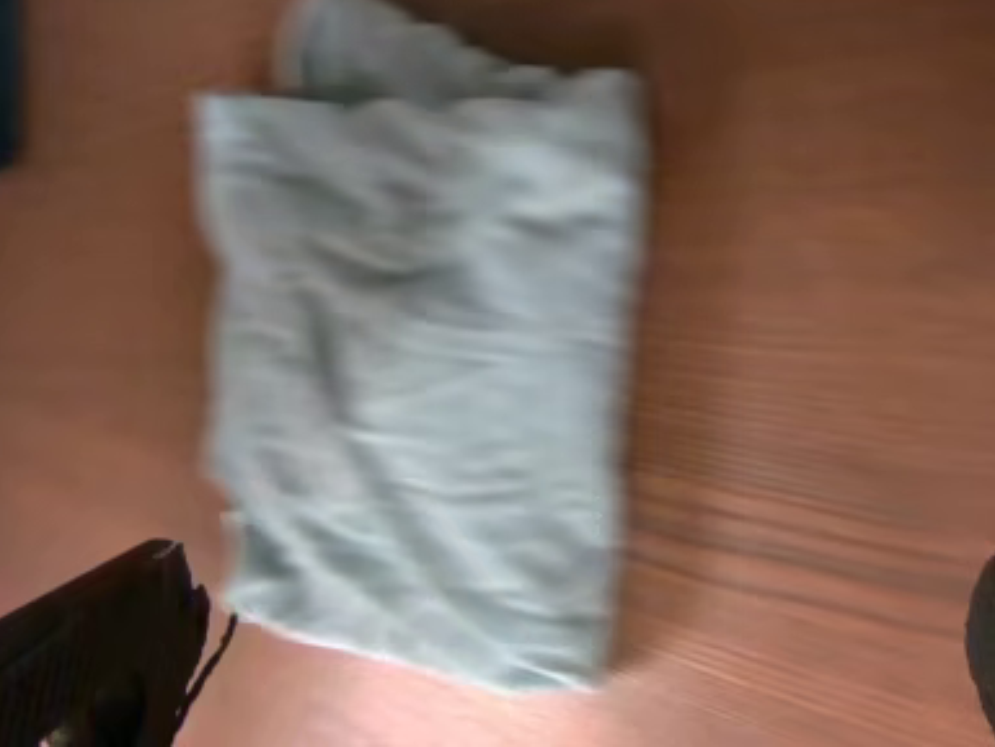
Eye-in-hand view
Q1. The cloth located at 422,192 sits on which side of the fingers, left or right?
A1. left

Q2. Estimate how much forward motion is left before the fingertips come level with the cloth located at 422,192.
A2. ~6.5 inches

